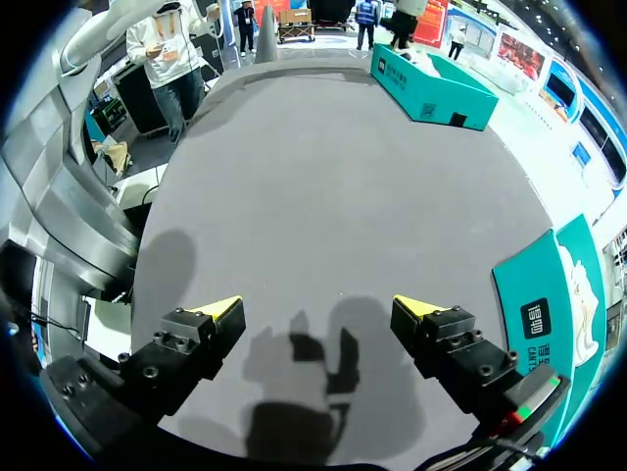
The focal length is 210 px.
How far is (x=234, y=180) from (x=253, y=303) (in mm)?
223

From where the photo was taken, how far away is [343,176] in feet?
1.148

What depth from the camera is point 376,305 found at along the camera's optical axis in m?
0.243

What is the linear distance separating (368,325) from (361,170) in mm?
255

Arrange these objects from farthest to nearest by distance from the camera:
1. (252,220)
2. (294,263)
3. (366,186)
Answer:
1. (366,186)
2. (252,220)
3. (294,263)

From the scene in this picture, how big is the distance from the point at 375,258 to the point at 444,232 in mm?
131

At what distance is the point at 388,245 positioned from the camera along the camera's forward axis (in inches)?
11.19

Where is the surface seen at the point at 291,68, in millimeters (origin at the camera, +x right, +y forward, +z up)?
(-108, 666, 642)

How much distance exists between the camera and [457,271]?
258 millimetres

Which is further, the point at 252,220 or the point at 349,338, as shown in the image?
the point at 252,220

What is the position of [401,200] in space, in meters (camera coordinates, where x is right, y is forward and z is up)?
(0.137, 0.322, 0.041)

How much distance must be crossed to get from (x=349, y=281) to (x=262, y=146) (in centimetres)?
31.2

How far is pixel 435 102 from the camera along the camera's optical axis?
15.40 inches

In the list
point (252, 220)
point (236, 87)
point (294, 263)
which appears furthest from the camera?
point (236, 87)

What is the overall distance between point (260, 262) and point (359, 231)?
0.147 meters

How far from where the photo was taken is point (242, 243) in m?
0.289

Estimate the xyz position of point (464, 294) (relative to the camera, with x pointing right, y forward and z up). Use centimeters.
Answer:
(21.8, 23.9, -10.3)

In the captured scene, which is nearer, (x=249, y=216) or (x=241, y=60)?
(x=249, y=216)

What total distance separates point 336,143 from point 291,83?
37.0cm

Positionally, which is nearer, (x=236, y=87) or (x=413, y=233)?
(x=413, y=233)

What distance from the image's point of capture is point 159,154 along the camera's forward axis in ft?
5.352

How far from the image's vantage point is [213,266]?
0.271 meters

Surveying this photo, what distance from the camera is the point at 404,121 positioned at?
44.6 cm
